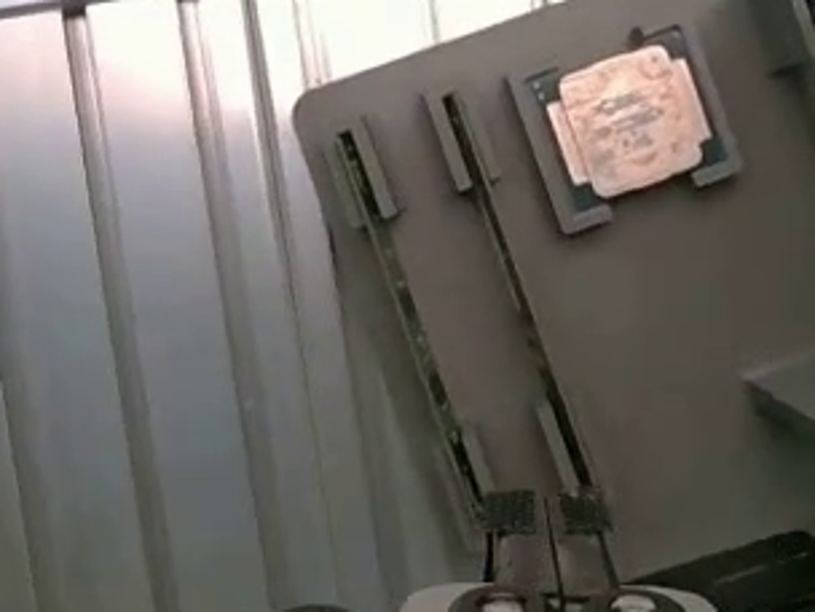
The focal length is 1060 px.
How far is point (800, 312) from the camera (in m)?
0.36
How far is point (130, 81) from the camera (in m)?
0.37
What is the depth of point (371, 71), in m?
0.36
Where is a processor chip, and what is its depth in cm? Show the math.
Location: (628, 124)
Edges: (557, 145), (697, 99)
Span in pixels = sqrt((697 - 557)**2 + (145 - 99)**2) = 147 px
Actual span ~ 4.9 cm
Distance = focal length * actual span / span in pixels = 1060 * 4.9 / 147 = 35.3 cm
